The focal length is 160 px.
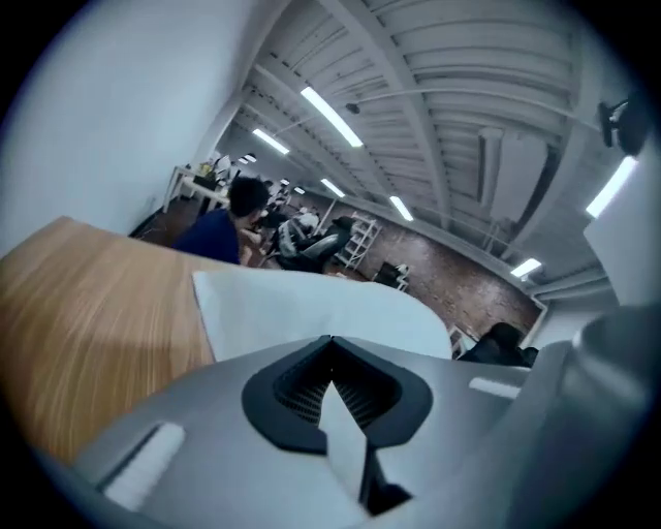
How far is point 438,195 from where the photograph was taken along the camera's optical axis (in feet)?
8.729

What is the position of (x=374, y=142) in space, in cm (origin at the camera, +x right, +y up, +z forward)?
(93.4, 249.8, 270.6)

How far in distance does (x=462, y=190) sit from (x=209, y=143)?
17.201ft

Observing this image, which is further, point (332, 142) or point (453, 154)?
point (332, 142)

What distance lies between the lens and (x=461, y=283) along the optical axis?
3613mm

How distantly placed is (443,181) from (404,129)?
47.33 inches

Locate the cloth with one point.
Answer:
(311, 311)

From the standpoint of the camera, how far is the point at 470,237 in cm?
348.8

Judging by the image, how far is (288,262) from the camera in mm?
1603

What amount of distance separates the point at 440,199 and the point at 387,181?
5.639 ft

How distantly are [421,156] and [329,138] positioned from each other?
2397mm

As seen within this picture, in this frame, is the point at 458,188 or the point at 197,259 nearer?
the point at 197,259

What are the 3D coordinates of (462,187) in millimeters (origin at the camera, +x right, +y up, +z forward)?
(2545, 1432, 2284)

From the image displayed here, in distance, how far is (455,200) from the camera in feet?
9.192

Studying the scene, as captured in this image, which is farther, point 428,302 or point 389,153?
point 428,302

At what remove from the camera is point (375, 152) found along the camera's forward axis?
3066mm

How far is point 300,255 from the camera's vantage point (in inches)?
61.41

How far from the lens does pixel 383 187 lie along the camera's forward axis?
13.352 feet
